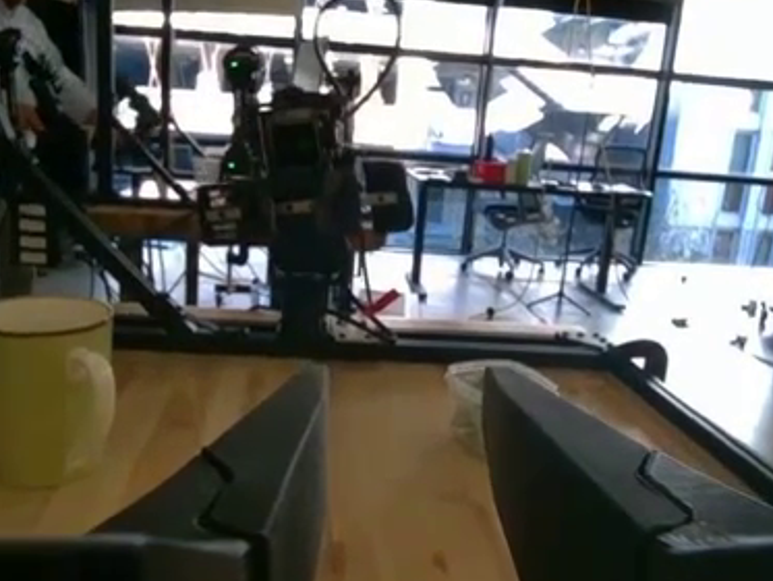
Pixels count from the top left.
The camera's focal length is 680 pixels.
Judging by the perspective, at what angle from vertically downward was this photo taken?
76°
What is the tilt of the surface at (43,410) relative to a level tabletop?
86°
